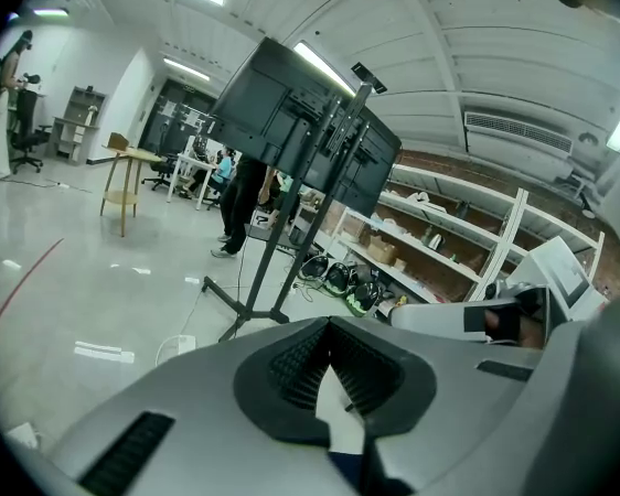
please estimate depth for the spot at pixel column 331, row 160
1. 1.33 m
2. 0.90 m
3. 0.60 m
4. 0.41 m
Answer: 2. 0.90 m
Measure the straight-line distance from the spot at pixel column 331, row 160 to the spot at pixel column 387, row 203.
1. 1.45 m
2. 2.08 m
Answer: 2. 2.08 m
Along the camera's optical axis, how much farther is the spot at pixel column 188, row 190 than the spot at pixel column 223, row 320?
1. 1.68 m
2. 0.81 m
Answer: 1. 1.68 m
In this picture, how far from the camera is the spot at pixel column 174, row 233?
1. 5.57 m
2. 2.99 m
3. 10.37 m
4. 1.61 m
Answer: 4. 1.61 m
